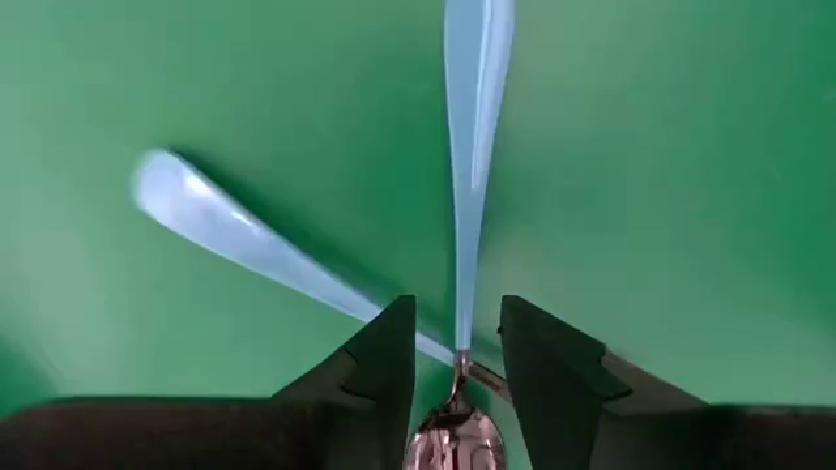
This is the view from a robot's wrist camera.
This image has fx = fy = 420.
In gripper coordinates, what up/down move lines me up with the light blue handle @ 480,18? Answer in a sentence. The up/down offset of the light blue handle @ 480,18 from the tool axis, in gripper coordinates, is 7.0 cm up.
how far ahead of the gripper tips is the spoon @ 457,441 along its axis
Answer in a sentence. The forward offset of the spoon @ 457,441 from the gripper's fingertips along the gripper's pointing direction is 0.7 cm.
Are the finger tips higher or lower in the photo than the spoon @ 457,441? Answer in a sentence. The finger tips are higher in the photo.
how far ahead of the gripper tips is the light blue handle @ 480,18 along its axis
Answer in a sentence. The forward offset of the light blue handle @ 480,18 from the gripper's fingertips along the gripper's pointing direction is 2.0 cm.
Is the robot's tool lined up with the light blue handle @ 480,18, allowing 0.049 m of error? Nope
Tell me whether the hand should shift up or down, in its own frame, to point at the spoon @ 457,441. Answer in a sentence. In the end effector's frame, pointing straight at the spoon @ 457,441 requires the gripper to move down.
